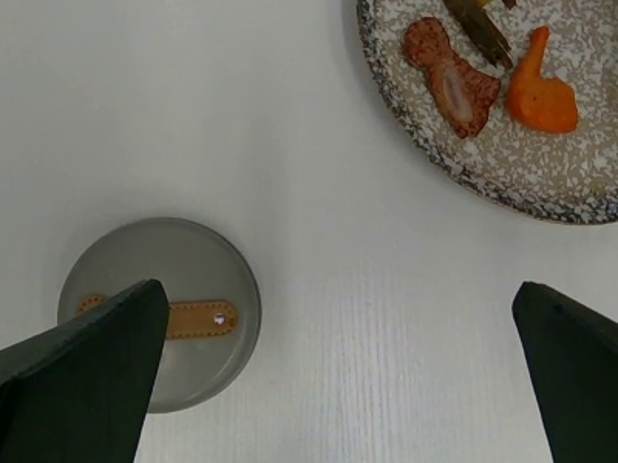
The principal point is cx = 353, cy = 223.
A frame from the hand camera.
Tell me the x, y, z offset in cm from the gripper's fingertips to the food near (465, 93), along camera axes x right, y down, z forward.
=> [7.2, -10.0, 22.5]
